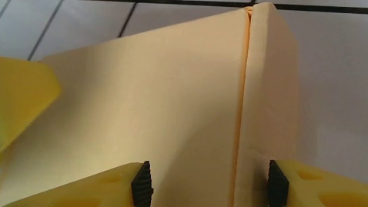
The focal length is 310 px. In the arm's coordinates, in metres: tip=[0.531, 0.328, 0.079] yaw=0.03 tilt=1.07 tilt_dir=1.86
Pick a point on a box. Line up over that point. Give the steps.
Box: at (173, 93)
Spot straight below the gripper: (209, 178)
Offset right in the picture: about -0.013 m
Offset up in the picture: about 0.029 m
Picture right, in the arm's axes = (cos(yaw), sin(yaw)) = (cos(0.03), sin(0.03)) = (1.000, 0.030)
Picture up, in the arm's axes = (-sin(yaw), cos(yaw)) = (-0.030, 1.000)
Move = offset right * picture right + offset up * picture up = -0.013 * (1.000, 0.030) + 0.029 * (-0.030, 1.000) = (-0.014, 0.029) m
New position = tip + move = (0.531, 0.328) + (-0.014, 0.029) = (0.517, 0.357) m
Length of the move = sqrt((-0.014)^2 + 0.029^2) = 0.032 m
Lined up already (within 0.02 m)? 0.032 >= 0.02, so no
